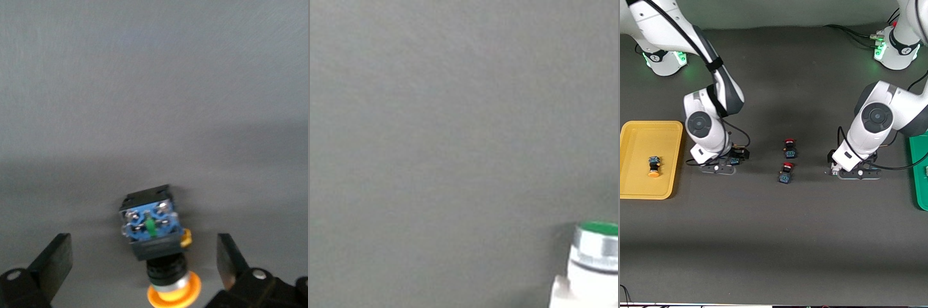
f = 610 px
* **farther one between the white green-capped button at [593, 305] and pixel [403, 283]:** Pixel [403, 283].
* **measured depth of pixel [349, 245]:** 0.280 m.
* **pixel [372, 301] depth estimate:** 0.283 m.
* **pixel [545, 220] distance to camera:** 0.264 m.
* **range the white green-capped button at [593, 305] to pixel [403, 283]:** 0.088 m.
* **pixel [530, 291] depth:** 0.269 m.
